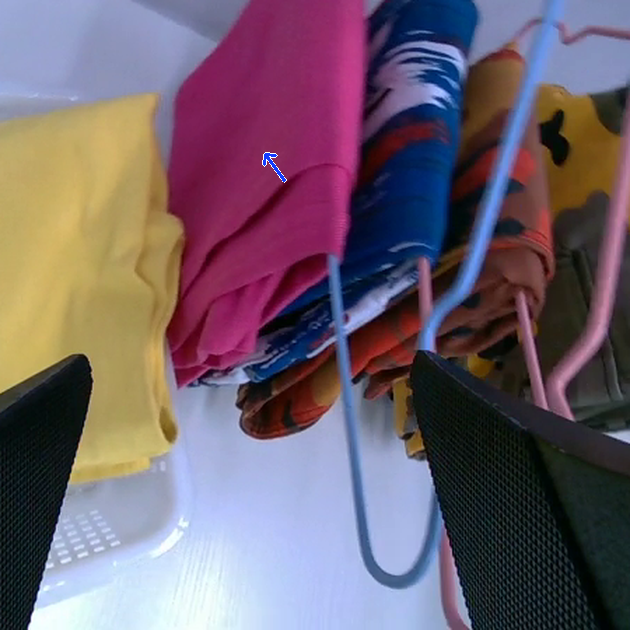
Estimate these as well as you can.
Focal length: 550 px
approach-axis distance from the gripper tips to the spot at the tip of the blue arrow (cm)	18.0
